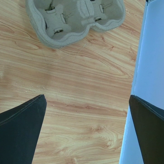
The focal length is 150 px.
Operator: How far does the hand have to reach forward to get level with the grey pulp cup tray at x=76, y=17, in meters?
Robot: About 0.198 meters along the axis.
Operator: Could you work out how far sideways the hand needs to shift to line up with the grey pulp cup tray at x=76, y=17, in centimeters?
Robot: Something like 2.4 centimeters to the left.
